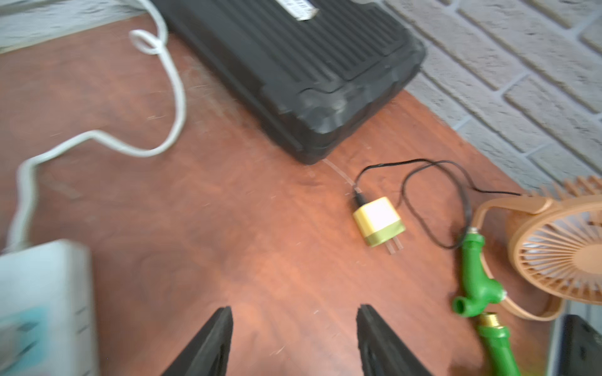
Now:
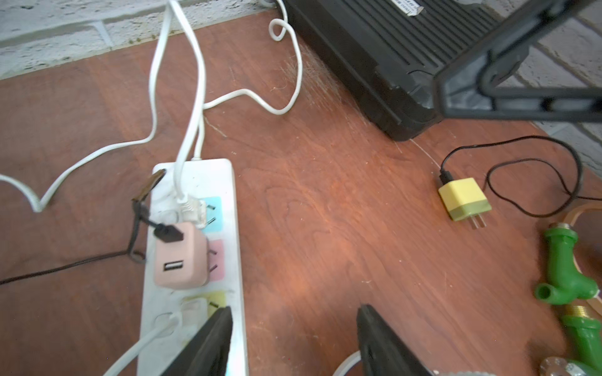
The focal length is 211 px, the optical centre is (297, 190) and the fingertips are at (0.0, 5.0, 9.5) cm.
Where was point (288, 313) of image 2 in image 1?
out of view
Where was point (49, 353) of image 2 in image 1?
out of view
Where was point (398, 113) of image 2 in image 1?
[297, 138]
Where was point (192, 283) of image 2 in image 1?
out of view
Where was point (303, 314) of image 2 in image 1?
out of view
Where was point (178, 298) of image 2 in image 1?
out of view
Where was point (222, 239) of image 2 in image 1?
[46, 375]
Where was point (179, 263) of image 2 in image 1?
out of view
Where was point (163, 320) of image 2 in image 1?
out of view
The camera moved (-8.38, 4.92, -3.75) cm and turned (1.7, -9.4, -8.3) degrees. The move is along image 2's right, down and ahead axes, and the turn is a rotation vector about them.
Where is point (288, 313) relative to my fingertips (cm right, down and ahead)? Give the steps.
Same point in image 1: out of view, so can't triangulate
Estimated depth ≈ 20.8 cm
Right of the camera ≈ -0.8 cm
Down from the camera ≈ 11.3 cm
From the fingertips = (right, down, depth) − fingertips = (-0.8, 11.3, 20.8) − (0.0, 5.0, 9.5) = (-0.8, 6.3, 11.3) cm
Between the fingers? no
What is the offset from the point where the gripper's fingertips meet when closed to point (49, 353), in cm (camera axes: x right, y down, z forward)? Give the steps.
Same point in image 1: out of view, so can't triangulate
Estimated depth ≈ 17.3 cm
Right of the camera ≈ -20.5 cm
Down from the camera ≈ 12.6 cm
From the fingertips = (right, down, depth) − fingertips = (-20.5, 12.6, 17.3) − (0.0, 5.0, 9.5) = (-20.5, 7.6, 7.8) cm
Between the fingers? no
